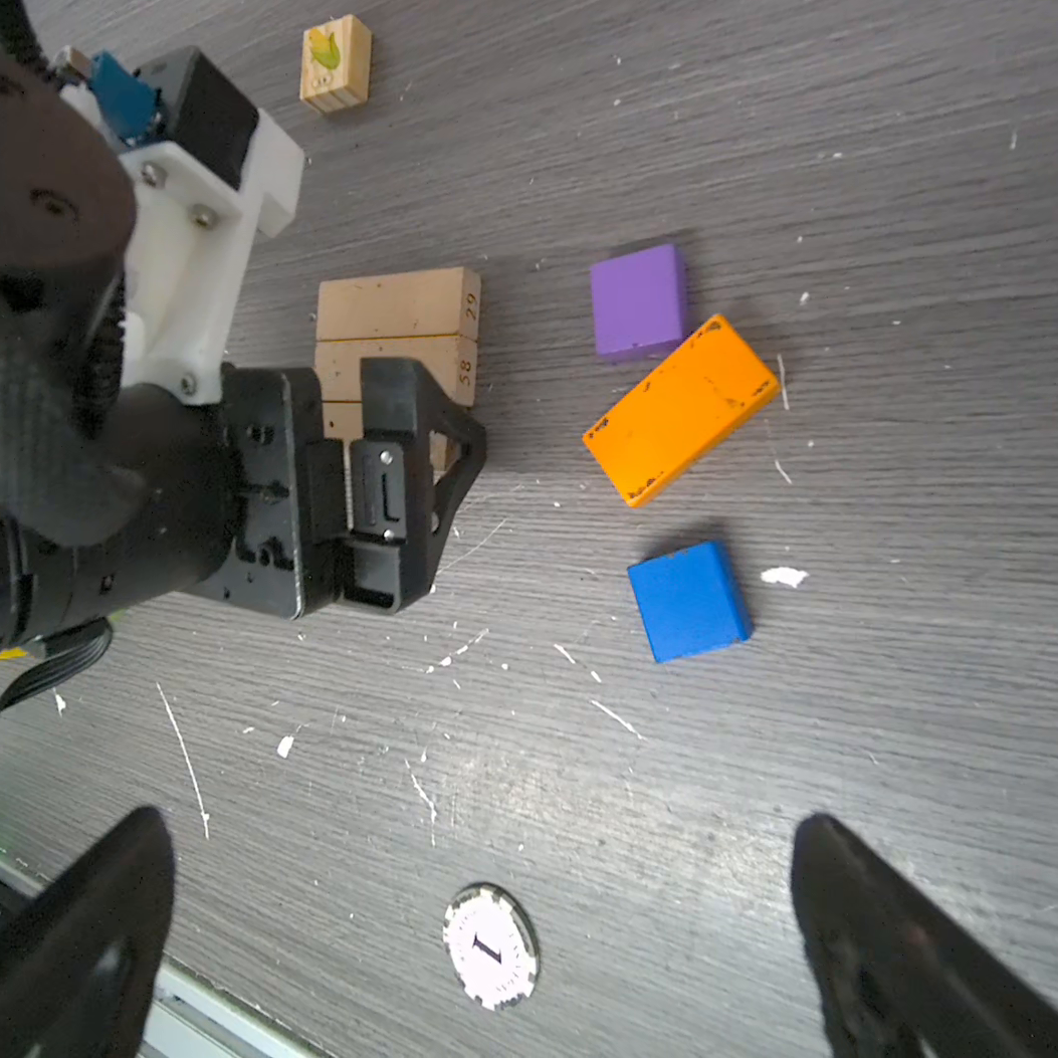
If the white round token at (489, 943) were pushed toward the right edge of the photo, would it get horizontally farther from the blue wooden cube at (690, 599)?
no
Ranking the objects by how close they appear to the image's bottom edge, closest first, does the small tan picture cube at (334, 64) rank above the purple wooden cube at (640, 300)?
no
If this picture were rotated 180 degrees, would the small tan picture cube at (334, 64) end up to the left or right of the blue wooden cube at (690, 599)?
right
